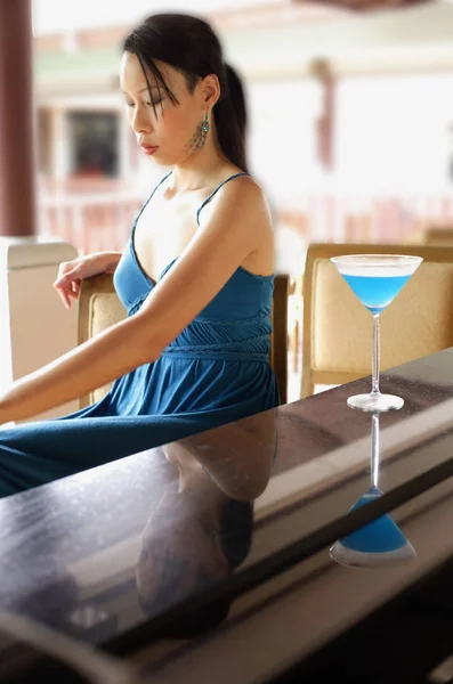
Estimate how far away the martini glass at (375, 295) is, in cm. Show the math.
Edge pixels: (376, 255), (376, 413)
True span ~ 20.2 cm
Span in pixels = 413 - 255 = 158 px
Focal length ~ 920 px
Depth = focal length * true span / span in pixels = 920 * 20.2 / 158 = 117.6 cm
